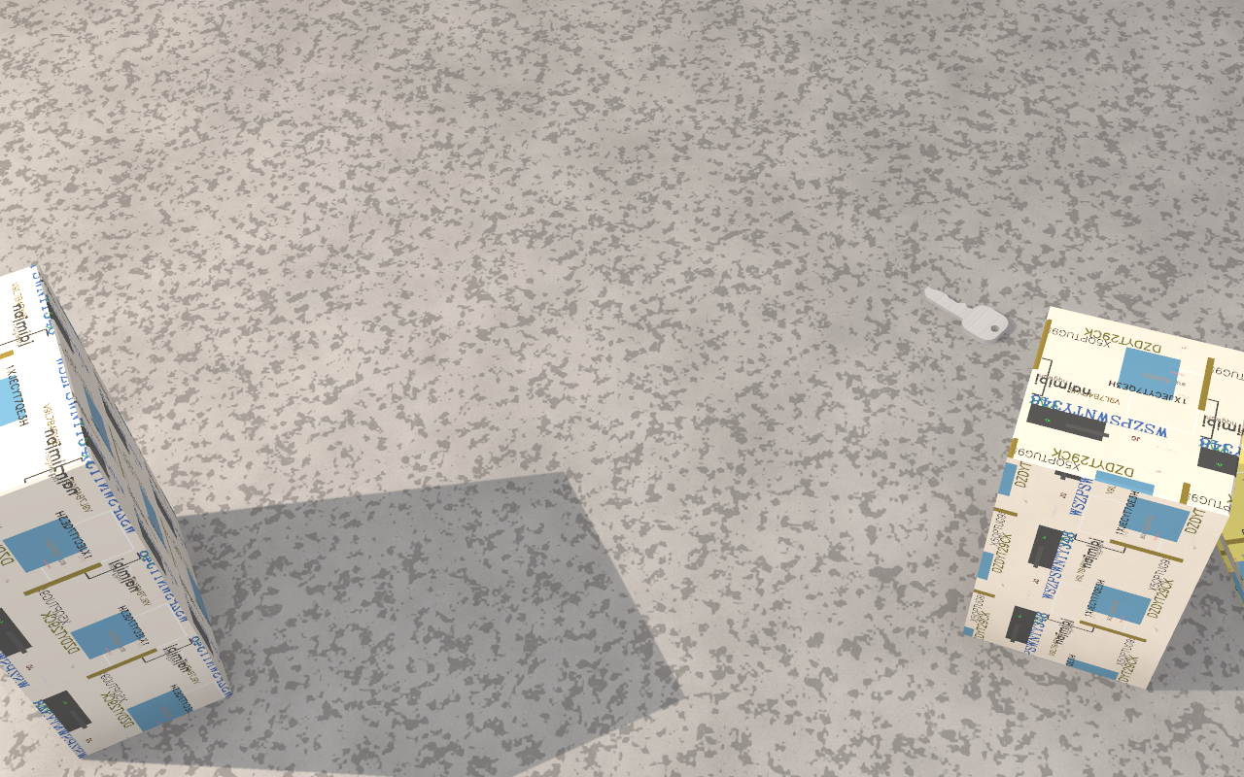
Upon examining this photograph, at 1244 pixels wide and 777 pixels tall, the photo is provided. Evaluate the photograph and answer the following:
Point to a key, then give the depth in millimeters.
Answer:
[971,319], 676 millimeters

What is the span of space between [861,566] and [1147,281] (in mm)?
214

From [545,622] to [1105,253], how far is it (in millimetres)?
329

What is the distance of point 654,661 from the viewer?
57.9 centimetres

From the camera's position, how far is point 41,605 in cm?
49.3

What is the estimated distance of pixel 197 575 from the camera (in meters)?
0.618

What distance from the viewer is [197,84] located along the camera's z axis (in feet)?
2.704

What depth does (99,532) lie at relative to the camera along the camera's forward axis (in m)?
0.480

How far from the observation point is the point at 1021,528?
0.510 m

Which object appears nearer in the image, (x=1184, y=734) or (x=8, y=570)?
(x=8, y=570)

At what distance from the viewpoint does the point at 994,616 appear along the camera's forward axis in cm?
55.9

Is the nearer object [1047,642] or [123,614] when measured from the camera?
[123,614]

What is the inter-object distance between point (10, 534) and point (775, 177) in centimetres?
42.6

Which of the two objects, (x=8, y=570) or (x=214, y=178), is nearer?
(x=8, y=570)

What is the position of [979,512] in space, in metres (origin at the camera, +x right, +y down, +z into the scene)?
(0.151, 0.053, 0.614)

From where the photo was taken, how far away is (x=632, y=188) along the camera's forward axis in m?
0.749

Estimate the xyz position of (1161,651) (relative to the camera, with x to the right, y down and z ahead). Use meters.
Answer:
(0.199, 0.097, 0.535)

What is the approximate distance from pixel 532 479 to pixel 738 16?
33.6 centimetres
